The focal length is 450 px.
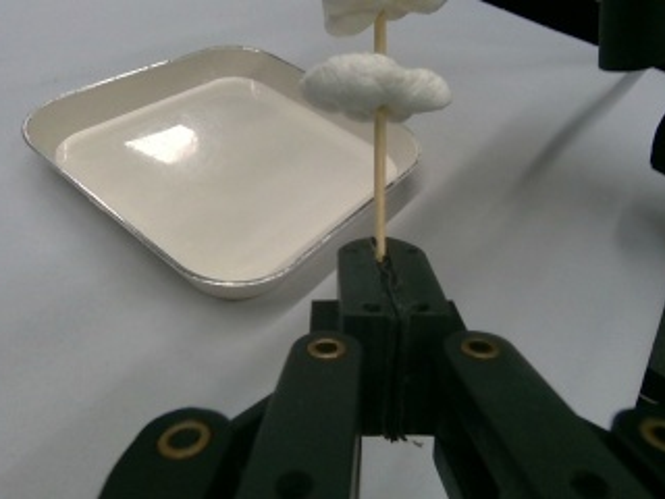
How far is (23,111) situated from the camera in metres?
0.235

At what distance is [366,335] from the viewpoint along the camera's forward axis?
0.081 m

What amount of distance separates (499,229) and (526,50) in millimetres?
260

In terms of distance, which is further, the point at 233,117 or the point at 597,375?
the point at 233,117

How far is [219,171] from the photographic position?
225 mm

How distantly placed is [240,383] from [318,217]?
3.52 inches

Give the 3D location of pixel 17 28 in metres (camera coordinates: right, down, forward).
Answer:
(-0.204, -0.144, 0.290)

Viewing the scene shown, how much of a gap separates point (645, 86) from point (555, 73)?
0.086 metres

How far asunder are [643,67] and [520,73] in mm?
219

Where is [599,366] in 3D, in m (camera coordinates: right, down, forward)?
(0.110, 0.048, 0.184)

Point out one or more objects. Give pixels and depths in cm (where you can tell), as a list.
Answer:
- marshmallow (373, 86): 9.9 cm
- wooden skewer (379, 188)
- tray (100, 94): 22.9 cm

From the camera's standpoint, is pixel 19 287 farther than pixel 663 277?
No

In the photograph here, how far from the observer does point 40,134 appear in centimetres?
20.5

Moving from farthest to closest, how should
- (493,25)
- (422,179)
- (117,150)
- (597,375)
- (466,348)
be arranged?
(493,25)
(422,179)
(117,150)
(597,375)
(466,348)

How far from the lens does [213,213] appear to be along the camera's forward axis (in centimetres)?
20.5

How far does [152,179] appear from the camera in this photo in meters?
0.213

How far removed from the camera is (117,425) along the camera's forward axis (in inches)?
5.48

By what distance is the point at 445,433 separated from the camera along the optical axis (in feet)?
0.243
